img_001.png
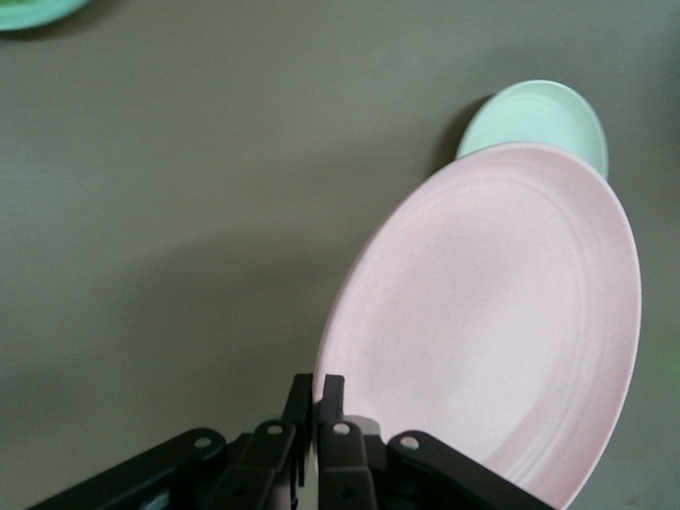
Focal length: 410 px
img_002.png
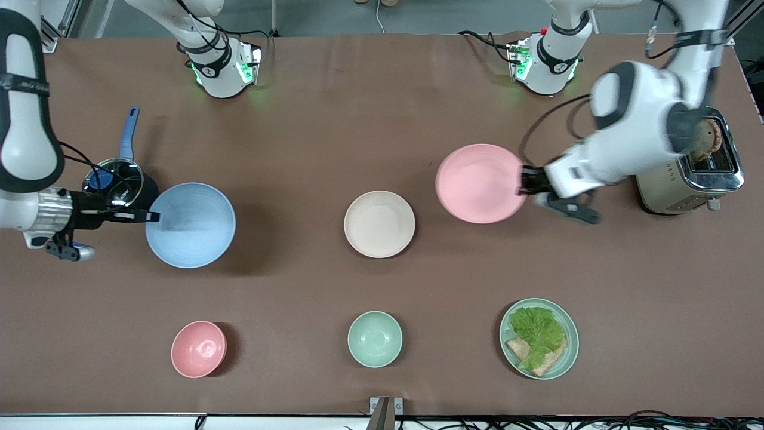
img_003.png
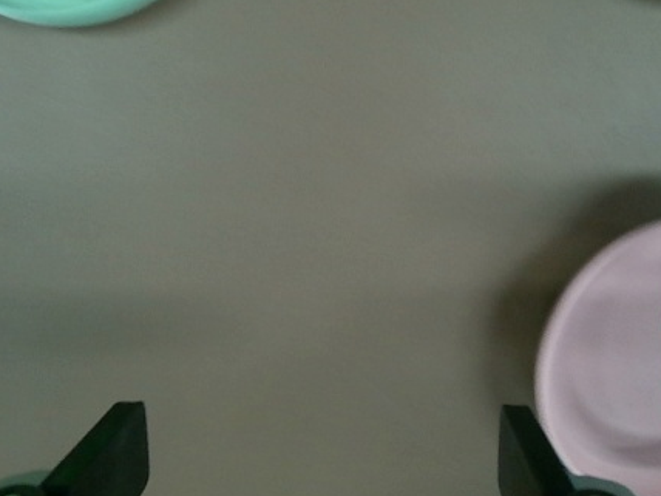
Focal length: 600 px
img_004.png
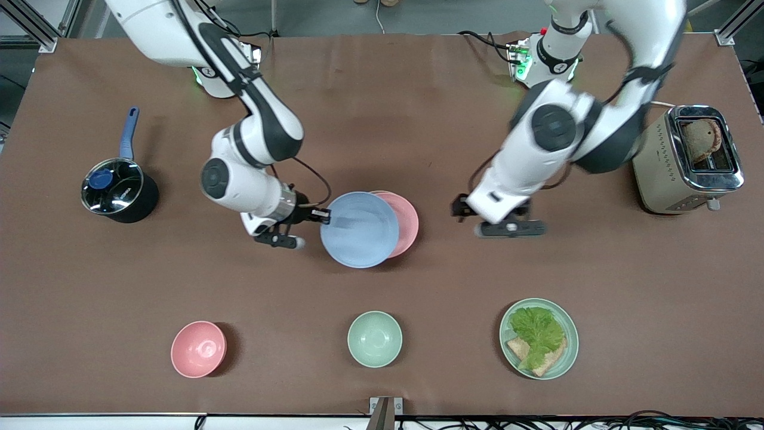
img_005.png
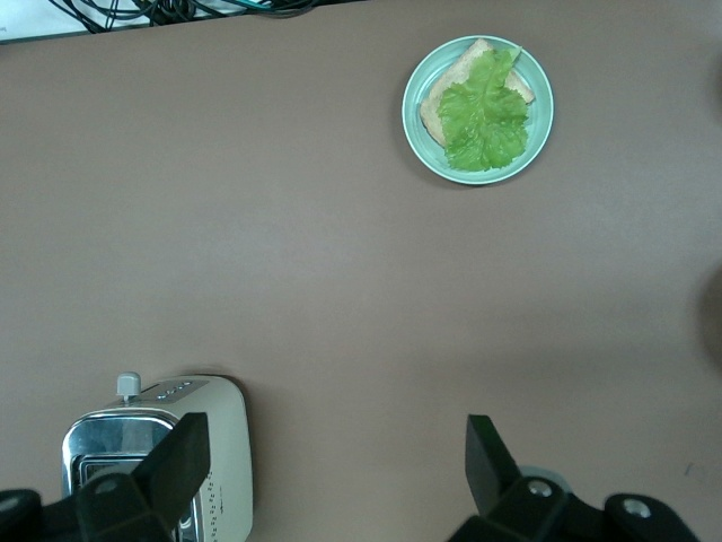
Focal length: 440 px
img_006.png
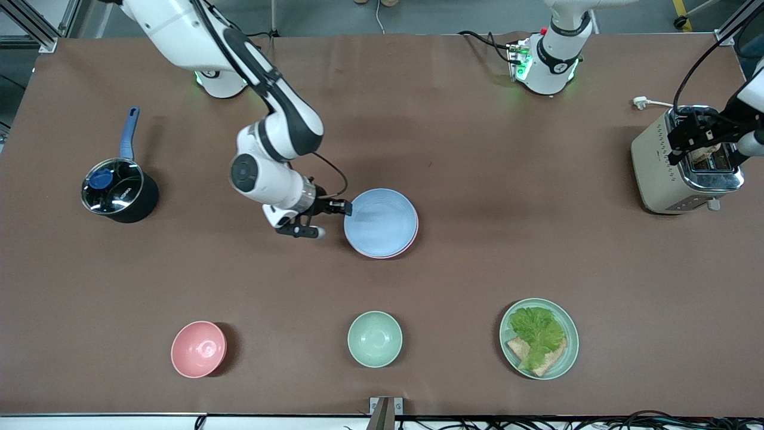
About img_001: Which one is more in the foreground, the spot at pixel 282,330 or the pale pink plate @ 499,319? pale pink plate @ 499,319
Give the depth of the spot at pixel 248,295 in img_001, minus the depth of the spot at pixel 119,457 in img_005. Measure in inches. -3.6
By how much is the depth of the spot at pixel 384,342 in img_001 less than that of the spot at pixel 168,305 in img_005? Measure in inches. 18.7
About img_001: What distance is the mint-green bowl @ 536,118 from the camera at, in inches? 16.6
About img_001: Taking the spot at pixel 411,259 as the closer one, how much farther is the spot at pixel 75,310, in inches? 6.7
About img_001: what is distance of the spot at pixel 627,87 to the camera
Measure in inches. 18.4
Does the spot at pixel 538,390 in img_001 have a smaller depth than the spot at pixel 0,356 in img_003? Yep
